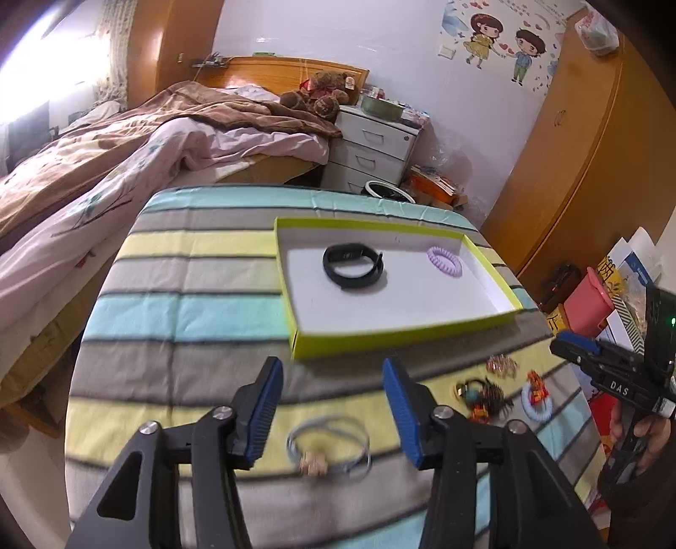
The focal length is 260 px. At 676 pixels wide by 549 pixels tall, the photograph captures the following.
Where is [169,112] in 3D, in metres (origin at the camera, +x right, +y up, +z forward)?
(-1.008, 1.112, 1.029)

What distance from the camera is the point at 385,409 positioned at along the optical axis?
0.596 feet

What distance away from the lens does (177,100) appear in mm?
1124

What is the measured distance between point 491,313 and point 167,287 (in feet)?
1.207

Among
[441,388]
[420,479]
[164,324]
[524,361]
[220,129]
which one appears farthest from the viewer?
[220,129]

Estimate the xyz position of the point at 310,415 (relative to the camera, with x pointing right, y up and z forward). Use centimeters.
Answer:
(-1.7, -8.3, 16.6)

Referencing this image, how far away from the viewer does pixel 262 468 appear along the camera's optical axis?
132 mm

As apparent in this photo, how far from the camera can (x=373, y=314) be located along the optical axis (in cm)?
24.2

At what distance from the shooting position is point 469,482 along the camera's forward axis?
0.045m

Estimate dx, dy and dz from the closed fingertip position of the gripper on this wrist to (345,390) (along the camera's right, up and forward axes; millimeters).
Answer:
(8, -36, 55)

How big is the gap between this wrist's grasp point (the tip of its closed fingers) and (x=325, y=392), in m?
0.063

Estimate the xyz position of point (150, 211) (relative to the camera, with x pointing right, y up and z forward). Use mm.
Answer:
(-253, 115, 275)

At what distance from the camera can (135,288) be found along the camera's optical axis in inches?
7.48

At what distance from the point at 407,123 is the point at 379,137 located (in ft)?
0.548

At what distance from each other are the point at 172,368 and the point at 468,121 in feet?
5.741

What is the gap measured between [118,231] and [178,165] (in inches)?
10.36

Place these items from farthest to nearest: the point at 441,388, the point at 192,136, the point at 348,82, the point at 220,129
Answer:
the point at 348,82
the point at 220,129
the point at 192,136
the point at 441,388

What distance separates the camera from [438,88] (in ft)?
3.599

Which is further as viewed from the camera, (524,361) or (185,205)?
(185,205)

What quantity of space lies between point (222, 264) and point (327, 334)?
14.0 centimetres

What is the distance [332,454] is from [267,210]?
0.962 feet

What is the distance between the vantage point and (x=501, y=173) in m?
1.261

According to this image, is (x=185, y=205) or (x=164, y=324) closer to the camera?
(x=164, y=324)

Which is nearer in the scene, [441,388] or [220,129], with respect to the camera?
[441,388]

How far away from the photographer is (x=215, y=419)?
68 millimetres

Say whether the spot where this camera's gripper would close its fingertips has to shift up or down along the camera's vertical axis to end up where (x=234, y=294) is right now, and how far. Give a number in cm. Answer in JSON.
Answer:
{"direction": "up", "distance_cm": 3.6}

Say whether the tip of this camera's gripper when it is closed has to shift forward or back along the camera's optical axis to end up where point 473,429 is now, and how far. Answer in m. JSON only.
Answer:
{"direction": "back", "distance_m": 0.062}
